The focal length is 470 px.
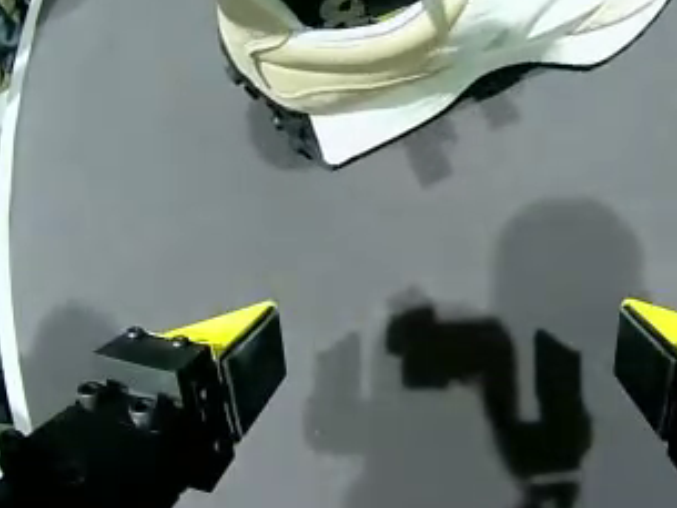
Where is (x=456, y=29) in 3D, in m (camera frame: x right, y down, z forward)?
(0.046, -0.091, 0.171)

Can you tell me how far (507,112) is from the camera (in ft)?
0.749

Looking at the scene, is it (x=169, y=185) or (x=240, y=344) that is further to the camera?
(x=169, y=185)

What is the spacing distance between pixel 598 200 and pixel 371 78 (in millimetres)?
127

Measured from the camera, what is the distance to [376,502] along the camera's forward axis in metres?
0.223

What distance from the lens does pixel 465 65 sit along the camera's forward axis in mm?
201

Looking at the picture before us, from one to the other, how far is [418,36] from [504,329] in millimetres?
140

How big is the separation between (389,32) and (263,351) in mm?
129

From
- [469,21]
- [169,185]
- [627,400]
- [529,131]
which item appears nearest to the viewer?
[469,21]

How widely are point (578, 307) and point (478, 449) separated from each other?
86mm

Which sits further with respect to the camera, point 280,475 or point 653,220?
point 280,475

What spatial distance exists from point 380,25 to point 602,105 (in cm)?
13.3

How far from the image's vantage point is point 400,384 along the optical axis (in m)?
0.227

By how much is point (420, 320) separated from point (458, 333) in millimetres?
19

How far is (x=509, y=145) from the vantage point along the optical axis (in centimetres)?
22.6

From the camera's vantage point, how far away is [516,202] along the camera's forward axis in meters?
0.221

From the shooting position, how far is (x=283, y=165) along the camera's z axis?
0.263 meters

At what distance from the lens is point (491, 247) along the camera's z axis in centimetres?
22.2

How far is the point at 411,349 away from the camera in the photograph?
0.228 m

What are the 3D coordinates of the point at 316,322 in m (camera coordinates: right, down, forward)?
(-0.012, 0.036, 0.244)

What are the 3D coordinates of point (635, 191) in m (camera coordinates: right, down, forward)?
(0.148, -0.026, 0.202)

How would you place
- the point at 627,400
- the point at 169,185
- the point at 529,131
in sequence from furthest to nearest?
the point at 169,185
the point at 529,131
the point at 627,400

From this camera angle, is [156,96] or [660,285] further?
[156,96]
